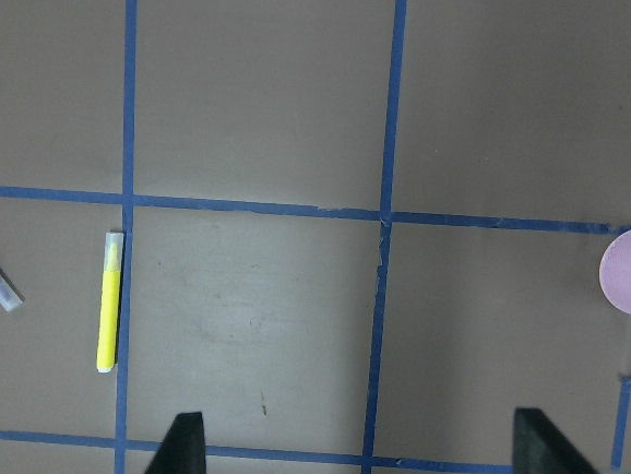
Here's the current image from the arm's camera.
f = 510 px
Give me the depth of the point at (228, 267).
Roughly 0.477 m
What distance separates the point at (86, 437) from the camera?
Roughly 0.496 m
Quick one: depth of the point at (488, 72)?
Roughly 0.455 m
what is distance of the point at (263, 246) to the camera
Roughly 0.474 m
